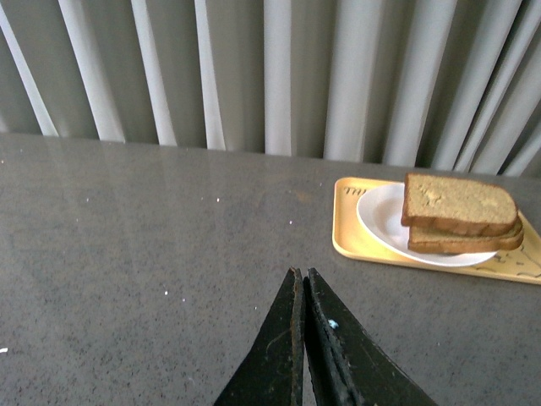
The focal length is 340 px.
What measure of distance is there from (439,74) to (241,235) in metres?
0.463

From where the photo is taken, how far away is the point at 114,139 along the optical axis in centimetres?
78.9

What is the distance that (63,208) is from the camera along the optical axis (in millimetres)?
559

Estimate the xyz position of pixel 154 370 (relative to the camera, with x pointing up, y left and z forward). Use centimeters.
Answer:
(-15.8, 11.2, 32.3)

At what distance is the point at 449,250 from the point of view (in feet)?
1.448

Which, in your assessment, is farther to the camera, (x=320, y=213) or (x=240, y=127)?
(x=240, y=127)

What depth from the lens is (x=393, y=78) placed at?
0.643 meters

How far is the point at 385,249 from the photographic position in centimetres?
48.3

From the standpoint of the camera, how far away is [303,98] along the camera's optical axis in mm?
682

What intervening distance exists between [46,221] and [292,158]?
1.548 feet

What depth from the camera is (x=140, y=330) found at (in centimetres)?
36.1

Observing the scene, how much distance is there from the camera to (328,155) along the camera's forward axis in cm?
74.4

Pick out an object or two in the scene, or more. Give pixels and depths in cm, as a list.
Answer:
- plate (384, 221): 51.9 cm

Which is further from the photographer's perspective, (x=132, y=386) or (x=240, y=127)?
(x=240, y=127)

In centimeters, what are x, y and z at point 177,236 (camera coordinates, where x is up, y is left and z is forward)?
(-4.3, 13.8, 50.1)

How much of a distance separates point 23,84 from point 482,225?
94.7 cm

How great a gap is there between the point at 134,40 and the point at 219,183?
1.103ft

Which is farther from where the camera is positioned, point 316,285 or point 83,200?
point 83,200
